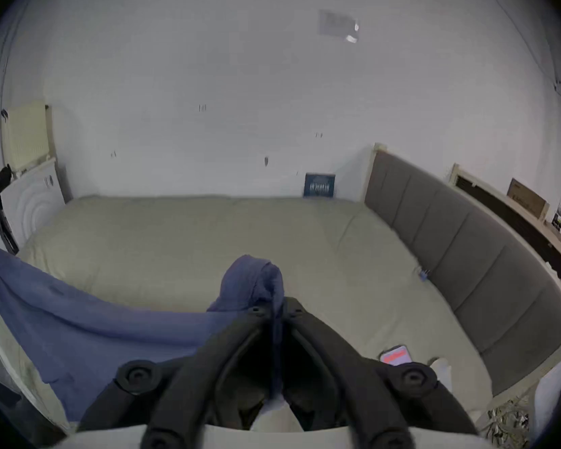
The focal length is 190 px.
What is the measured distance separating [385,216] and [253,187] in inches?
28.40

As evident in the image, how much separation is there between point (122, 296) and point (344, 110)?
1257 millimetres

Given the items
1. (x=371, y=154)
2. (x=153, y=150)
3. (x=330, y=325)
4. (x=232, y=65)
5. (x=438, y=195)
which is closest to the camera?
(x=330, y=325)

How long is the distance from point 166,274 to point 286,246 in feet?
1.417

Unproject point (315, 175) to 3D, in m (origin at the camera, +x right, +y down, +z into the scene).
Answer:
(0.199, -0.280, 1.068)

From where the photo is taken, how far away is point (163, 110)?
78.3cm

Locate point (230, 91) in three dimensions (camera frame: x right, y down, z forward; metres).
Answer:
(-0.251, -0.661, 0.787)

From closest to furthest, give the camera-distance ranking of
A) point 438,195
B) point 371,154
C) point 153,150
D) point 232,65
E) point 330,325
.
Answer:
point 330,325, point 438,195, point 232,65, point 153,150, point 371,154

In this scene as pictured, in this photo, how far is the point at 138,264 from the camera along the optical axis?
21.43 inches

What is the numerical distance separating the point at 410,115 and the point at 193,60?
1.294m

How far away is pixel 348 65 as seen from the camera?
2.439ft

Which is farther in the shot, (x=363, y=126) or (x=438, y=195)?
(x=363, y=126)

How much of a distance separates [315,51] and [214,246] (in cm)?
104.8

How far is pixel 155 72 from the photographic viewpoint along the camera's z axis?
657 mm

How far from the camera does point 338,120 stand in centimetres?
91.0

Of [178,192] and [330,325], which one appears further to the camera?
[178,192]

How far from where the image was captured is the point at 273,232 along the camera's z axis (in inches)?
31.36

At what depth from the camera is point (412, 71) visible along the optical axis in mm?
734

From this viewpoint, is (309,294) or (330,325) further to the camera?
(309,294)

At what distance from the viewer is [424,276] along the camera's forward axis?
1.725 ft

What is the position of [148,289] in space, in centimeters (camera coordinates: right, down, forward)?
(-39.5, 19.9, 47.0)

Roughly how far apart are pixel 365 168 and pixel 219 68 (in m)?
0.991

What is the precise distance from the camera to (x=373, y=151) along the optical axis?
0.995 m
